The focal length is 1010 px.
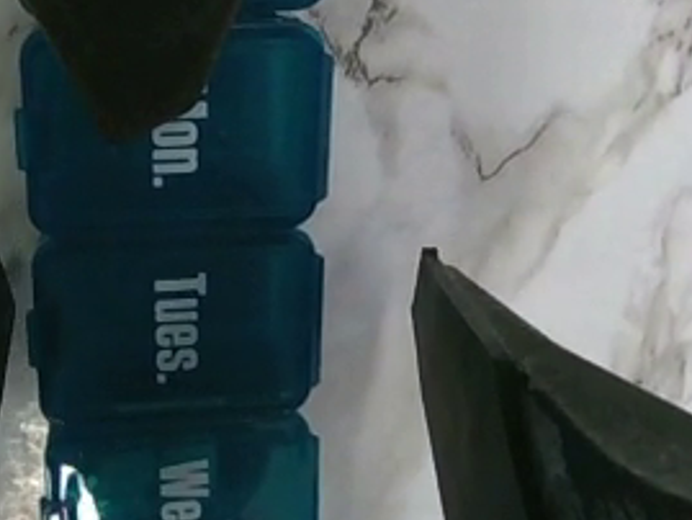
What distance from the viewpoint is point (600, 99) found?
0.565 feet

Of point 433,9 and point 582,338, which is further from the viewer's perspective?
point 582,338

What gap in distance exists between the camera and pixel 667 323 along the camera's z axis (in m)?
0.190

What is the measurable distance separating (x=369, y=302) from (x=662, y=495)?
10.5 cm

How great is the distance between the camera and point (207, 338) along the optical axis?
139mm

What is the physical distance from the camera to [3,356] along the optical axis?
0.147m

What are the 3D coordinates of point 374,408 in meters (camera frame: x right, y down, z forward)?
(0.004, 0.025, 0.180)

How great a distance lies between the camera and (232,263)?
5.37 inches

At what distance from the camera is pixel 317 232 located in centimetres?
16.7

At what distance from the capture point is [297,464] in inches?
5.93

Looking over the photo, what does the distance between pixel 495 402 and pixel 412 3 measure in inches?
3.01

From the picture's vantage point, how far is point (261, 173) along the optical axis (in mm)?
133

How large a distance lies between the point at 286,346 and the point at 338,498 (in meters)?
0.050

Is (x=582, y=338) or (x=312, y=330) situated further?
(x=582, y=338)

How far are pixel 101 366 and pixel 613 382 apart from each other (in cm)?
6.8

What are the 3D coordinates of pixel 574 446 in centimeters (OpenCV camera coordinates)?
(1.8, 1.5, 8.6)

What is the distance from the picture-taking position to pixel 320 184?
0.455 ft

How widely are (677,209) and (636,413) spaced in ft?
0.318

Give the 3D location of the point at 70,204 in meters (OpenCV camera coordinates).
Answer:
(-0.035, -0.007, 0.127)
